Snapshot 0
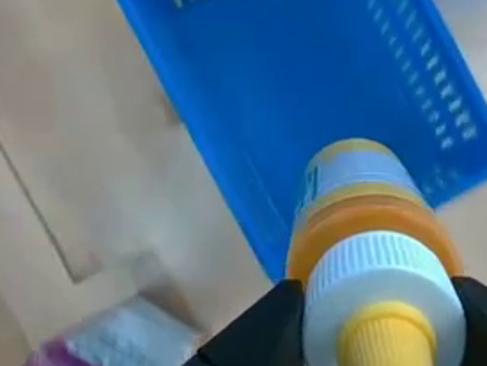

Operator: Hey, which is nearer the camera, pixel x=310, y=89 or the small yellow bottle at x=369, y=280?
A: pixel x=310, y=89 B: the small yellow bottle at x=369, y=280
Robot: B
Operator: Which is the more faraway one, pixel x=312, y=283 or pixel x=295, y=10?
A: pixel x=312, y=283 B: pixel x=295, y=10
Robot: B
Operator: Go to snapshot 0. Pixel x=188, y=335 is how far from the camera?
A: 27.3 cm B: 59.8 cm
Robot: A
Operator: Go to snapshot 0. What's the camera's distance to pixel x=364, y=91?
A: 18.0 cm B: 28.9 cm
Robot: B
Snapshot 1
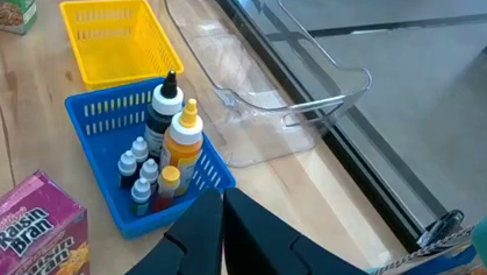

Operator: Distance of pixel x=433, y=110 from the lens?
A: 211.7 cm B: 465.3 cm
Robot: A
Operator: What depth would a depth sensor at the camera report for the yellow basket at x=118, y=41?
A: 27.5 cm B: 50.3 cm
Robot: B
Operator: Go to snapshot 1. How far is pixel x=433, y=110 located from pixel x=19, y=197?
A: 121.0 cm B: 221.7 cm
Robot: B
